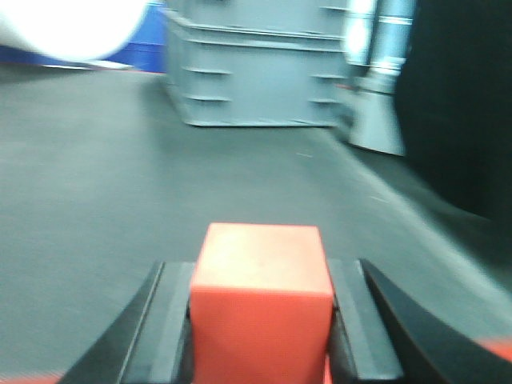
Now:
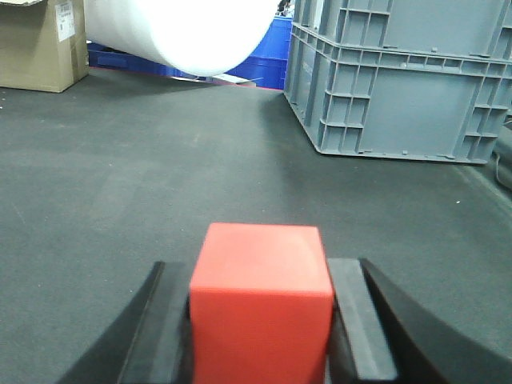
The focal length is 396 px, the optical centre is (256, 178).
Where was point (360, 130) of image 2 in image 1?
[223, 102]
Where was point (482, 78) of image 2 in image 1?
[318, 52]
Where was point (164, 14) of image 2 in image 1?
[26, 0]
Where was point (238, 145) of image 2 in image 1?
[113, 123]
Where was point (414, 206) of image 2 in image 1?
[268, 160]
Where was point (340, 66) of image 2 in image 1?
[198, 45]
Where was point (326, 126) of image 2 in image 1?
[192, 100]
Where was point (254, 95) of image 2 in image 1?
[133, 79]
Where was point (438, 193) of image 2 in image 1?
[290, 149]
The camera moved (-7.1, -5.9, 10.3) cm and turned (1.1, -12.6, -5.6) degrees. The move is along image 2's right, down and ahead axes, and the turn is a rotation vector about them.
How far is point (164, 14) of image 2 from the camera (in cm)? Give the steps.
Same point in image 1: (26, 0)
Lens distortion: small
Corrected for the turn = (26, 0) rotated by (-1.1, 12.6, 5.6) degrees = (148, 9)
Disparity in x = 148 - 164 = -16 px
Pixels from centre = 148 - 256 = -108 px
Depth = (focal length · move right - pixels from centre · move ahead) / disparity = (396 · (-7.1) - (-108) · 10.3) / (-16) = (-2811.6 - (-1112.4)) / (-16) = -1699.2 / (-16) = 106.2 cm
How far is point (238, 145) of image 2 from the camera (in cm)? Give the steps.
Same point in image 1: (113, 123)
Lens distortion: small
Corrected for the turn = (113, 123) rotated by (-1.1, 12.6, 5.6) degrees = (211, 124)
Disparity in x = 211 - 238 = -27 px
Pixels from centre = 211 - 256 = -45 px
Depth = (focal length · move right - pixels from centre · move ahead) / disparity = (396 · (-7.1) - (-45) · 10.3) / (-27) = (-2811.6 - (-463.5)) / (-27) = -2348.1 / (-27) = 87.0 cm
